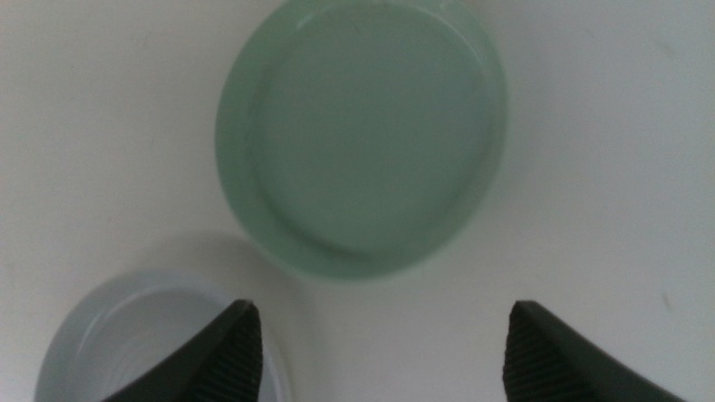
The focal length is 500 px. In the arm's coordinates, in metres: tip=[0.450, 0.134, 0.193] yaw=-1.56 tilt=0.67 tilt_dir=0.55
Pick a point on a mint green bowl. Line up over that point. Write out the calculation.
Mint green bowl: pixel (363, 106)
Spot straight below the gripper: (489, 319)
Gap right in the picture ≈ -0.071 m
Gap up in the picture ≈ 0.131 m
Picture right, in the arm's axes = (cos(yaw), sin(yaw)) = (cos(-1.56), sin(-1.56)) = (0.011, -1.000)
Picture up, in the arm's axes = (-sin(yaw), cos(yaw)) = (1.000, 0.011)
Move = gap right × picture right + gap up × picture up = -0.071 × (0.011, -1.000) + 0.131 × (1.000, 0.011) = (0.130, 0.072) m
Target = tip + move = (0.450, 0.134) + (0.130, 0.072) = (0.580, 0.206) m
Length of the move = √(0.130² + 0.072²) = 0.149 m
Lined up already (within 0.02 m)? 0.149 ≥ 0.02, so no
